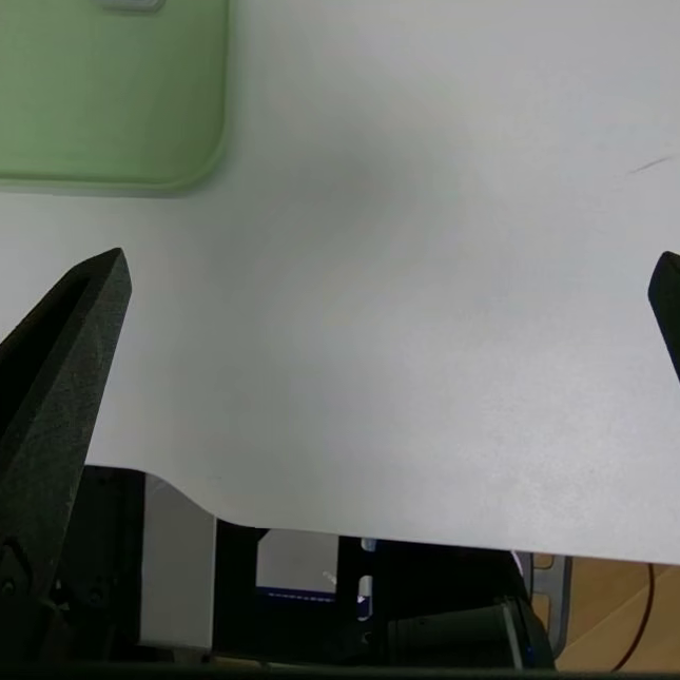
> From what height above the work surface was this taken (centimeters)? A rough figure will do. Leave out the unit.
33
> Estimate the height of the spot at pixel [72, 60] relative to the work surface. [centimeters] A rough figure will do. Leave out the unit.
0
